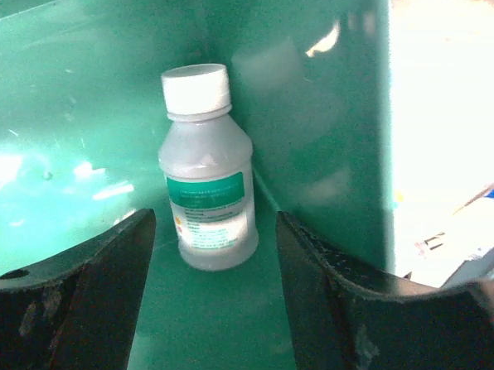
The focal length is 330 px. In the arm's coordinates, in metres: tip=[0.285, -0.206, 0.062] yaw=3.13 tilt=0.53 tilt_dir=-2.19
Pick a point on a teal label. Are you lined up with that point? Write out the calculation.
Teal label: at (222, 192)
Spot straight below the gripper: (228, 214)
Offset right in the image ~ -0.003 m
Offset up in the image ~ 0.012 m
Image right, in the arm's axes = (cos(yaw), sin(yaw)) = (cos(3.13), sin(3.13)) = (-1.000, 0.012)
Image up, in the arm's axes = (-sin(yaw), cos(yaw)) = (-0.012, -1.000)
Move = offset right * image right + offset up * image up = -0.003 * (-1.000, 0.012) + 0.012 * (-0.012, -1.000) = (0.003, -0.012) m
Target = tip + move = (0.285, -0.206) + (0.003, -0.012) = (0.288, -0.218) m
Length of the move = sqrt(0.003**2 + (-0.012)**2) = 0.012 m
Lined up (within 0.02 m)? 0.012 < 0.02, so yes
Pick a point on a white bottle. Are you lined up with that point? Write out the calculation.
White bottle: at (205, 152)
Spot straight below the gripper: (228, 214)
Offset right in the image ~ -0.008 m
Offset up in the image ~ 0.030 m
Image right, in the arm's axes = (cos(yaw), sin(yaw)) = (cos(3.13), sin(3.13)) = (-1.000, 0.012)
Image up, in the arm's axes = (-sin(yaw), cos(yaw)) = (-0.012, -1.000)
Move = offset right * image right + offset up * image up = -0.008 * (-1.000, 0.012) + 0.030 * (-0.012, -1.000) = (0.008, -0.030) m
Target = tip + move = (0.285, -0.206) + (0.008, -0.030) = (0.293, -0.236) m
Length of the move = sqrt(0.008**2 + (-0.030)**2) = 0.031 m
Lined up (within 0.02 m)? 0.031 >= 0.02, so no
